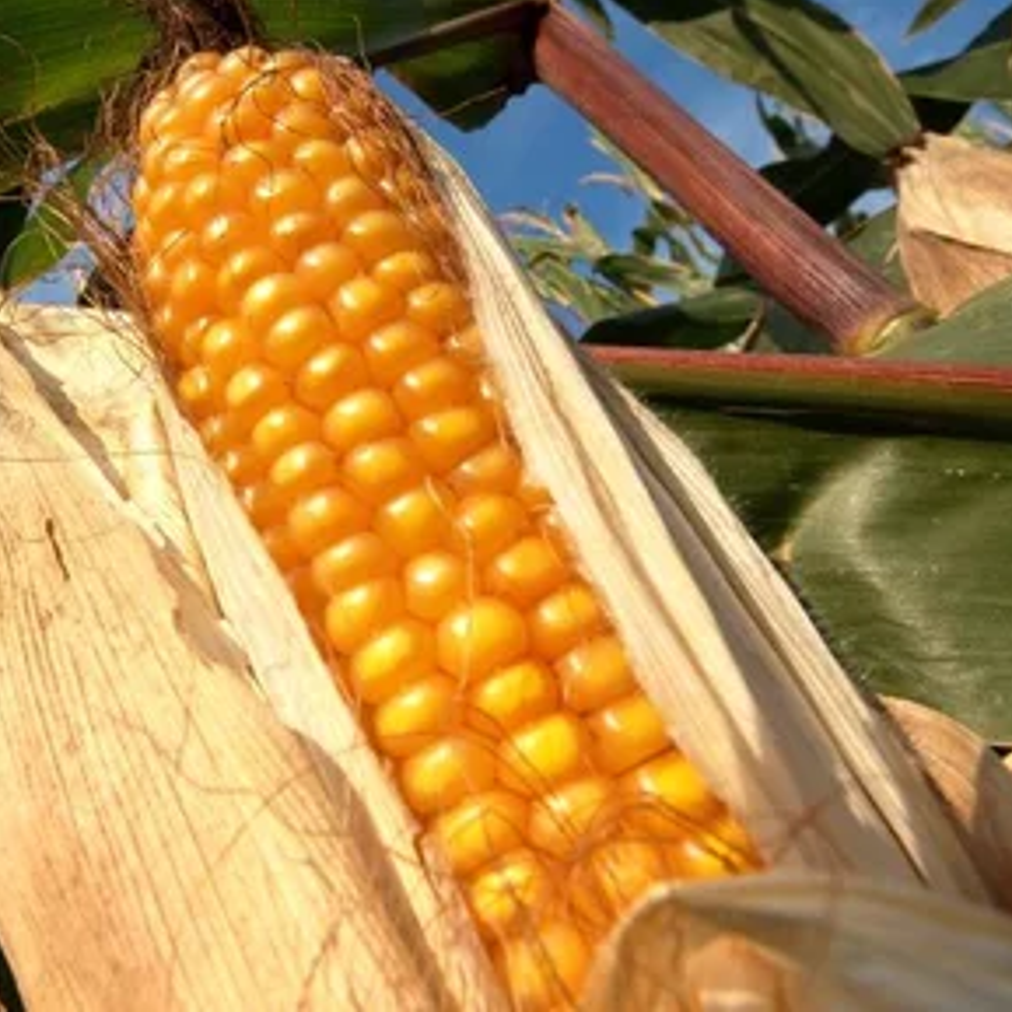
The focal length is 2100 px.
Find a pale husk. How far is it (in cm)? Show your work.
Location: (702, 604)
Edge pixels: (442, 162), (975, 898)
Span in pixels = √((975 - 442)² + (898 - 162)²) = 909 px
Real span ≈ 16.5 cm
Depth = focal length · real span / span in pixels = 2100 · 16.5 / 909 = 38.1 cm
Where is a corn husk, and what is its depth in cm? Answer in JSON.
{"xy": [992, 218], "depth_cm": 64.1}
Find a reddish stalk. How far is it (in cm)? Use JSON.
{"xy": [695, 173], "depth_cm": 61.9}
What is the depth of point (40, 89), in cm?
56.0
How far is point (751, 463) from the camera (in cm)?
47.9
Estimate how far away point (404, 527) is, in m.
0.408
